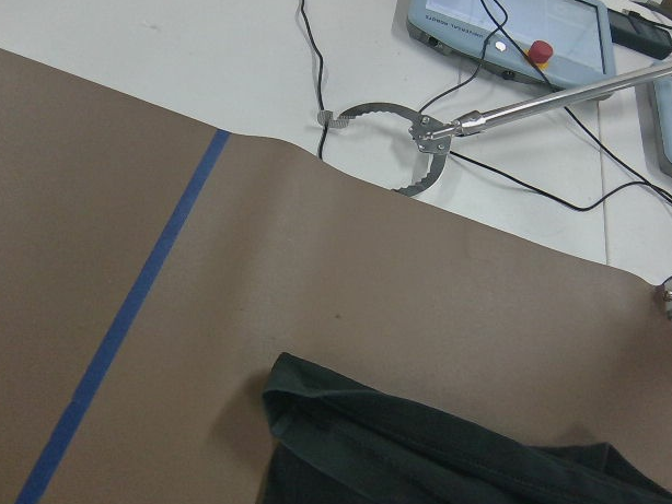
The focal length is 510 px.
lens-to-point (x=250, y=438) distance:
11 inches
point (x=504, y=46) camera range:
26 inches
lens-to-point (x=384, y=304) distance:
14 inches
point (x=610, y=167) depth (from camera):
25 inches
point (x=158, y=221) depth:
13 inches
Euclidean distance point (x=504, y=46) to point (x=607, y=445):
20 inches
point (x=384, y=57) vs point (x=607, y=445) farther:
point (x=384, y=57)
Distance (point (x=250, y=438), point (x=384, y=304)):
5 inches
